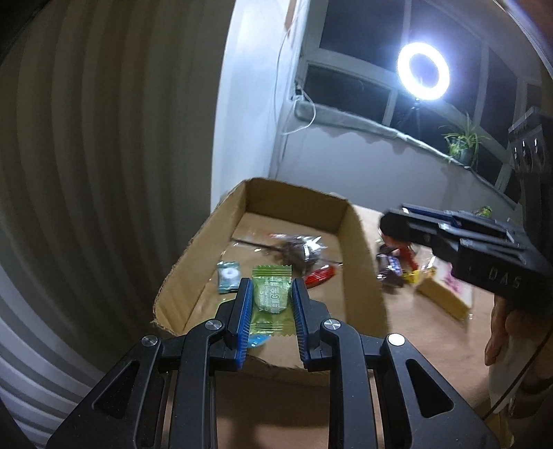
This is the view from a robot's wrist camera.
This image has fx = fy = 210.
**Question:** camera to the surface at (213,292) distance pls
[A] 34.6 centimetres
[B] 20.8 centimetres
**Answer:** [B] 20.8 centimetres

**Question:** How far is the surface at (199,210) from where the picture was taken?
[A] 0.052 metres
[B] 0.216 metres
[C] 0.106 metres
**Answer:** [B] 0.216 metres

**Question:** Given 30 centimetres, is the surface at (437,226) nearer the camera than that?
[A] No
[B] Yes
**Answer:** [B] Yes

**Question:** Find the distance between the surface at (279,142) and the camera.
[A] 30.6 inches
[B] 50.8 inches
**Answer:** [A] 30.6 inches

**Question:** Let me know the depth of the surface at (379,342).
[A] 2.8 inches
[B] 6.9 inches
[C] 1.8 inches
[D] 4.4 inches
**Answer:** [A] 2.8 inches

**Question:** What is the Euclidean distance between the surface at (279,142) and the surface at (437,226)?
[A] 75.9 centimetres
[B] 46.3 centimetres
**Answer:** [A] 75.9 centimetres

